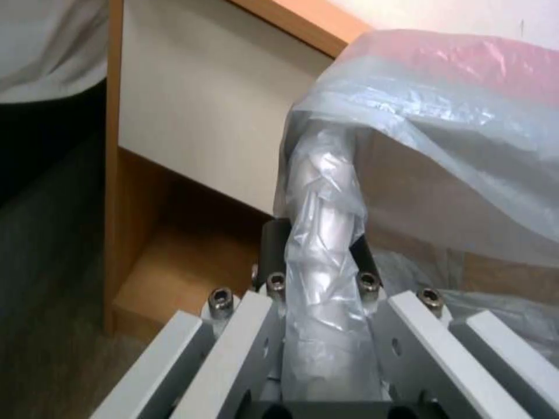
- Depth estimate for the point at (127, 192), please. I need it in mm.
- I'd say 370 mm.
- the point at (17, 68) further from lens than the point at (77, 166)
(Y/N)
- N.
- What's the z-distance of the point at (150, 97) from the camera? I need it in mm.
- The depth is 283 mm.
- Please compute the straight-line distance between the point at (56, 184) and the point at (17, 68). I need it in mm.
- Around 239 mm.
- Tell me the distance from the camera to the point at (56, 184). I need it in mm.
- The camera is 439 mm from the point at (56, 184).
